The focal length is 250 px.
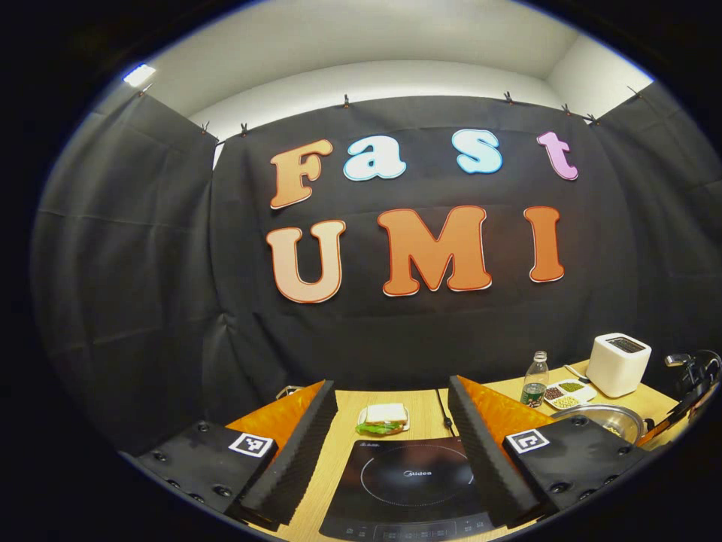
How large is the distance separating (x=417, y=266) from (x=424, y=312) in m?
0.156

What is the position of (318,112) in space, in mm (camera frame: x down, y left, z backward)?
(-790, 210, -818)

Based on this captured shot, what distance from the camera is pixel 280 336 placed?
781 millimetres

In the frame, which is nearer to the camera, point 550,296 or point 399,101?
point 550,296

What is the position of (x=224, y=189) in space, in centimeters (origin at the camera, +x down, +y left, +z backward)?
(-38.2, 57.8, -82.1)

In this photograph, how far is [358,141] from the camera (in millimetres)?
752

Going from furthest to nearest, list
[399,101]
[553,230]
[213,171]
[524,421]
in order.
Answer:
[213,171] → [399,101] → [553,230] → [524,421]

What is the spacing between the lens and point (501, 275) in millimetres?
610

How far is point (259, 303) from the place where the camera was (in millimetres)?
804

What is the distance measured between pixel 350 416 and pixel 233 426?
1.889ft

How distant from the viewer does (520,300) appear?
59.3cm

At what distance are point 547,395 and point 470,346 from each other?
0.310 m

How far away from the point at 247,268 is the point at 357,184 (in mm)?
518

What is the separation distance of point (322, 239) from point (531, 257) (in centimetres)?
66.1

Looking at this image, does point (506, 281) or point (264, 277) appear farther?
point (264, 277)

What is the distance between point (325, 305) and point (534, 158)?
3.067 feet

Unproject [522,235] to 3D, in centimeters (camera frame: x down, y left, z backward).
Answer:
(-12.6, -48.6, -59.4)

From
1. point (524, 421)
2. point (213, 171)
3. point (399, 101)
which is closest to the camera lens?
point (524, 421)

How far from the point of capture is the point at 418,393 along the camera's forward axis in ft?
2.053

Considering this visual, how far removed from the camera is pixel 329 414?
11.7 centimetres

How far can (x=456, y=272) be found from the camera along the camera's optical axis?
0.641m

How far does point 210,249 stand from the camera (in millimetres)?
779

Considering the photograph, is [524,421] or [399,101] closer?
[524,421]
